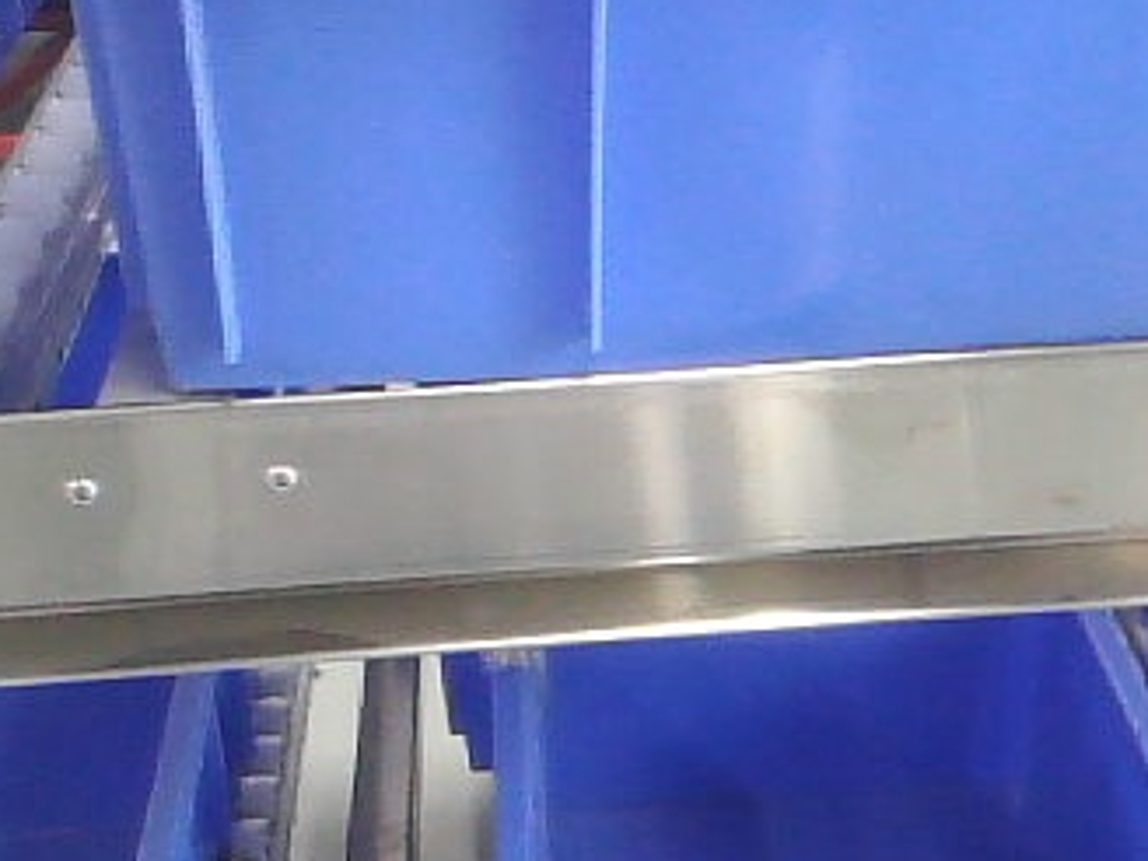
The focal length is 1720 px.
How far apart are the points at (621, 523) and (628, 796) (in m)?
0.608
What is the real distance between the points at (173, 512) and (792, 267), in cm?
19.3
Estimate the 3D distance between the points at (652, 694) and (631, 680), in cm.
1.8
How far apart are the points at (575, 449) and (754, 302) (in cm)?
6.9
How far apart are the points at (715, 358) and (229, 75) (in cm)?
15.6
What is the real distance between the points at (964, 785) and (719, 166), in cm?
72.1
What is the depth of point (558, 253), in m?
0.476
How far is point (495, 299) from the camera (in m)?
0.482
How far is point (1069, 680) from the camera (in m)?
1.015
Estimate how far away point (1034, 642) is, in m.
1.049
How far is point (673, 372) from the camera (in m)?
0.500
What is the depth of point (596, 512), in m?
0.520
